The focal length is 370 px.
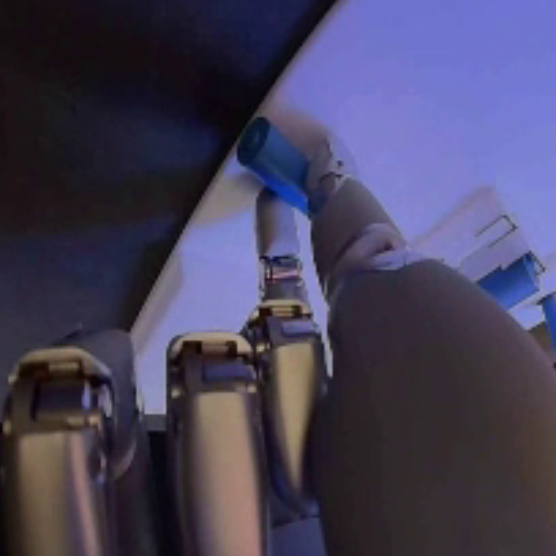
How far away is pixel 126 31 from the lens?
94 millimetres

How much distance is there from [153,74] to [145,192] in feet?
0.142

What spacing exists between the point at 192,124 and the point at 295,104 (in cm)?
3.5

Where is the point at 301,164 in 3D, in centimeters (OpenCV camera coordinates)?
(0.7, -3.1, 12.5)

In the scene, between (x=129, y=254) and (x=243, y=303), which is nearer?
(x=129, y=254)

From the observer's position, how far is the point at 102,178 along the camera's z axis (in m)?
0.131

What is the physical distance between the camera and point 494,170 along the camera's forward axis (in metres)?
0.147

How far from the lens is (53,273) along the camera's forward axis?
17.0 cm

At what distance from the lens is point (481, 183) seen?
15.3 centimetres

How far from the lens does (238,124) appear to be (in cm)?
12.2

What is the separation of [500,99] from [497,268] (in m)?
0.089

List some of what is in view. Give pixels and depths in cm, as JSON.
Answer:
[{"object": "board", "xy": [461, 80], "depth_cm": 11.2}]

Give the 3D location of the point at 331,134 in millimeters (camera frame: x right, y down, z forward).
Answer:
(18, -41, 127)

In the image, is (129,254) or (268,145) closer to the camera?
(268,145)

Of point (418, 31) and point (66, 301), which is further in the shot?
point (66, 301)

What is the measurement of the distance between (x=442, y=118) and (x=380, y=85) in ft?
0.100

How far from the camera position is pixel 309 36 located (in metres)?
0.101

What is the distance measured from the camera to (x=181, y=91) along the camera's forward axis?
11.1cm
